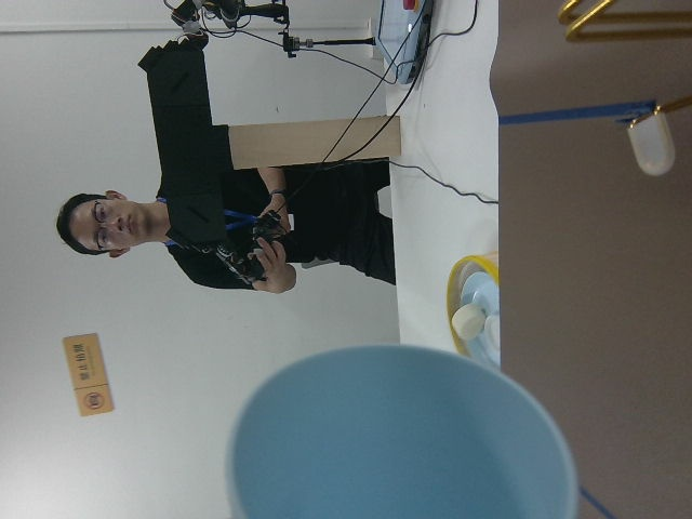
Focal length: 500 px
Q1. In this picture, how far from the camera is the surface at (83, 496)?
A1. The surface at (83, 496) appears at a camera distance of 2.38 m.

Q2. is the surface at (97, 355) more distant from the lens than the surface at (609, 201)
A2. Yes

Q3. depth check: the surface at (4, 398) vs the surface at (664, 344), which is farther
A3. Of the surface at (4, 398) and the surface at (664, 344), the one farther from the camera is the surface at (4, 398).

Q4. The surface at (454, 304) and the surface at (327, 324): how much farther off is the second one?
A4. The depth of the surface at (327, 324) exceeds that of the surface at (454, 304) by 1.72 m.

Q5. Roughly how far is the surface at (609, 201) from the surface at (97, 355) in the actual scene?
A5. The vector from the surface at (609, 201) to the surface at (97, 355) has a length of 2.37 m.

Q6. Q: distance between the surface at (83, 496) and the surface at (4, 398)?
A6. Between the surface at (83, 496) and the surface at (4, 398), the distance is 0.60 m.

